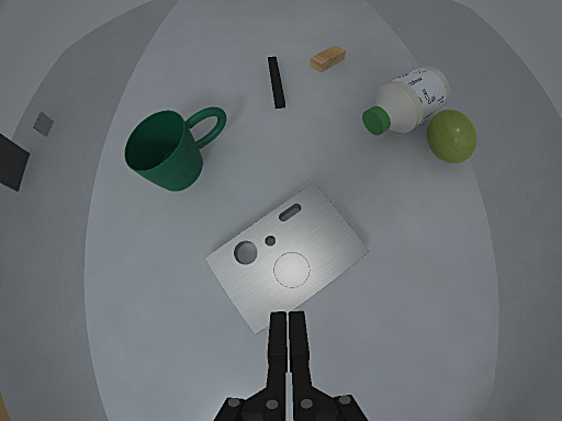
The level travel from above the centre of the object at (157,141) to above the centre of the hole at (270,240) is 0.14 m.
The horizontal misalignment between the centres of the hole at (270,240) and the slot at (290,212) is 0.03 m.
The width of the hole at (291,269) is 0.03 m.
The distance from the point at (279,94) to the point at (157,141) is 0.16 m.
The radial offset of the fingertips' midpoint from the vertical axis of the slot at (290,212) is 0.09 m.
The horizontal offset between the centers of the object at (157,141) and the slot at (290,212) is 0.14 m.
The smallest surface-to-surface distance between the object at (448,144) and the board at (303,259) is 0.14 m.
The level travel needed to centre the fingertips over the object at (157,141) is 0.20 m.
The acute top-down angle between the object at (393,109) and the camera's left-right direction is 36 degrees.
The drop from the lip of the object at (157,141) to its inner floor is 0.06 m.
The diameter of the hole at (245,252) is 0.02 m.
